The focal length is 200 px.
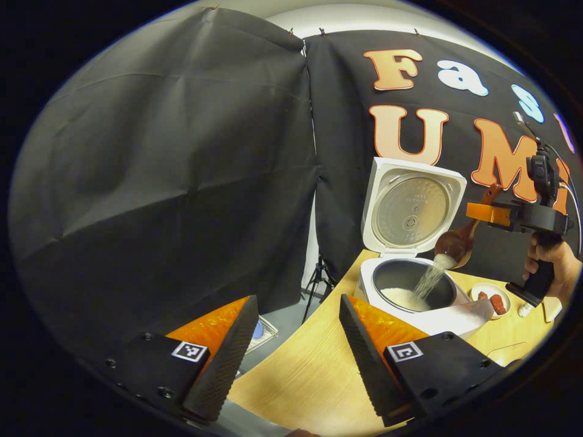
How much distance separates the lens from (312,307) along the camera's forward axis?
4.106 ft

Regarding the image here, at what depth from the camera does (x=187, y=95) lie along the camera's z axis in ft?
1.152

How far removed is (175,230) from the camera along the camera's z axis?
1.434ft

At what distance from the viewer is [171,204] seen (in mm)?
413

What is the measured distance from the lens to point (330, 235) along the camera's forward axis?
107.6 cm

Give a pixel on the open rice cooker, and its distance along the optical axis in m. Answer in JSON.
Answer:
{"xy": [416, 291], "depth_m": 0.409}

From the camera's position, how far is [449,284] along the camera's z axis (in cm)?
30.0

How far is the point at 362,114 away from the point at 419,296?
869mm

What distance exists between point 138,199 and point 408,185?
1.937 feet

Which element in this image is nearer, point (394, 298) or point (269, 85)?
point (394, 298)

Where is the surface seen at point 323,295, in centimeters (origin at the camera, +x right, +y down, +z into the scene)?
(22.7, 63.4, 128.5)

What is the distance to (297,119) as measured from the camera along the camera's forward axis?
0.768 m

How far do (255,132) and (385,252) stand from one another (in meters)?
0.580

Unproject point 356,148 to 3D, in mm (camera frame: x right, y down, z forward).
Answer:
(308, -382, 834)

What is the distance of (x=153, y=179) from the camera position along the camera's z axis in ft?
1.177

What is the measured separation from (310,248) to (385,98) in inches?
40.26

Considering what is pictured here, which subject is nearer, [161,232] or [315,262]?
[161,232]

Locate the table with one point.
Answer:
[303, 376]

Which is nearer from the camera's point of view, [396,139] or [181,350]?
[181,350]
